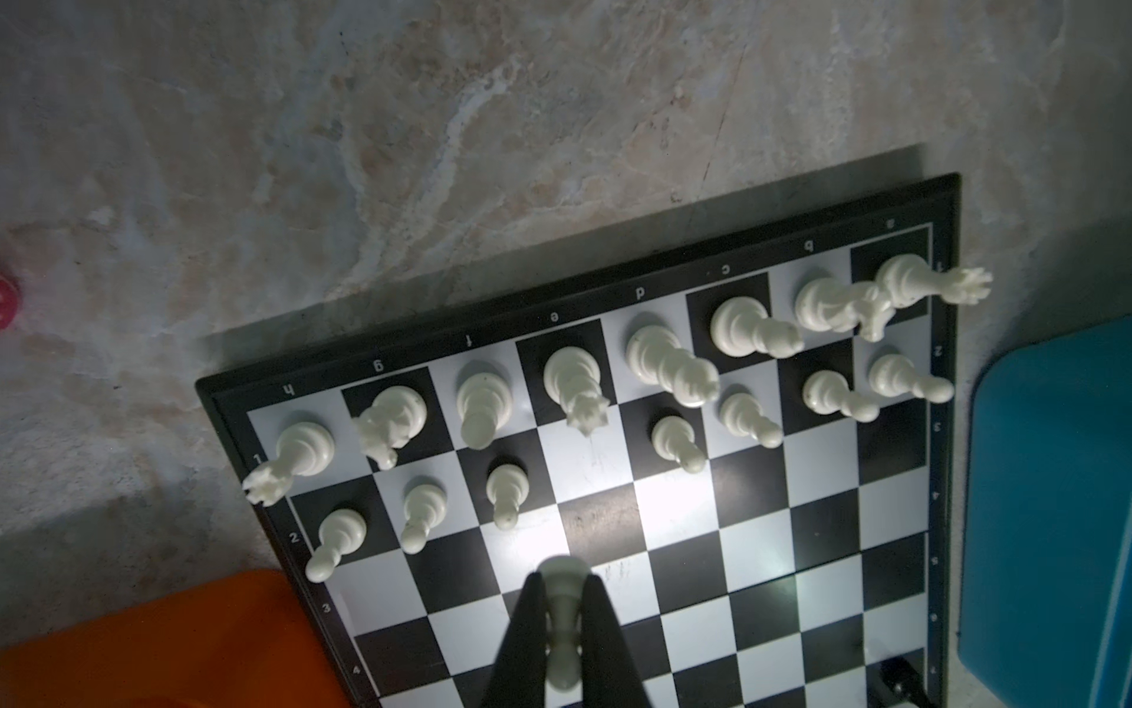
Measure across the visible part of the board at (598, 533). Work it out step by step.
Real size: about 27.6 cm
Opposite edges: (308, 612), (951, 438)
Size in pixels = sqrt((951 - 308)^2 + (612 - 438)^2) = 666 px
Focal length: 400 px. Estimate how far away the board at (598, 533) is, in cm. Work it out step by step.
Depth = focal length * real size / size in pixels = 400 * 27.6 / 666 = 16.6 cm
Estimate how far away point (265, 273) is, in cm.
14.5
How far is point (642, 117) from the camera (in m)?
0.145
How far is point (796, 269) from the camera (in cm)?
14.6
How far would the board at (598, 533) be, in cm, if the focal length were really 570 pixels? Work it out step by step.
Depth = focal length * real size / size in pixels = 570 * 27.6 / 666 = 23.6 cm
